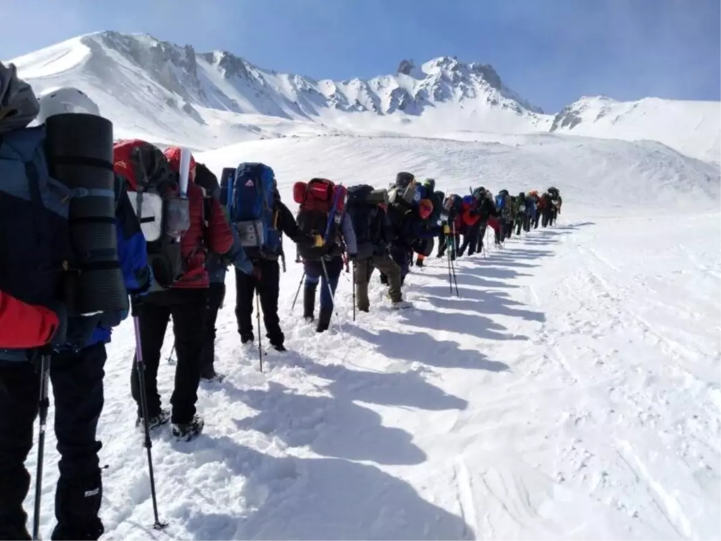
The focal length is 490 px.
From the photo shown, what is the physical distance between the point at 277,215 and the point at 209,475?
10.7 ft

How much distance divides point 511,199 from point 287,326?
14.9 meters

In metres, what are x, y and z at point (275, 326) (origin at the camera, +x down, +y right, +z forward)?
(0.70, -1.07, 6.10)

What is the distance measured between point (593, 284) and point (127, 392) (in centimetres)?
864

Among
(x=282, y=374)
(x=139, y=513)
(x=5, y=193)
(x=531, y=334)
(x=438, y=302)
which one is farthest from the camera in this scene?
(x=438, y=302)

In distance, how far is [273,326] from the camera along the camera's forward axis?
6.09 meters

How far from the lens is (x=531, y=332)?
273 inches

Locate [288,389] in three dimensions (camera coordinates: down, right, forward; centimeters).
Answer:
(123, -74, 500)

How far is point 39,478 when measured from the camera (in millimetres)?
2367

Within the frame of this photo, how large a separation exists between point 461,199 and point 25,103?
13.2m

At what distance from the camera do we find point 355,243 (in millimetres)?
6922

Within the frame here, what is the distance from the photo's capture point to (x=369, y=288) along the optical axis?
9922mm

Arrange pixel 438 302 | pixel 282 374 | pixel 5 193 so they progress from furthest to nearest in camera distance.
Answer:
1. pixel 438 302
2. pixel 282 374
3. pixel 5 193

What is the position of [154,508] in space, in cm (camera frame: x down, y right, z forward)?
(143, -125, 294)

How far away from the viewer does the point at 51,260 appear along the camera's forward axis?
219 cm

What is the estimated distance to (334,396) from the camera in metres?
4.93

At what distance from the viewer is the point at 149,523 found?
9.75 feet

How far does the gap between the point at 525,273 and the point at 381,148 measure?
39.9m

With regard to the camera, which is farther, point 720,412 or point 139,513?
point 720,412

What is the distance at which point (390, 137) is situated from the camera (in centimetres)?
5700

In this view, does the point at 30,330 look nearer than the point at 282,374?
Yes

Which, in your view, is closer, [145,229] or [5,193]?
[5,193]

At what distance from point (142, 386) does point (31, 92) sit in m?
1.87
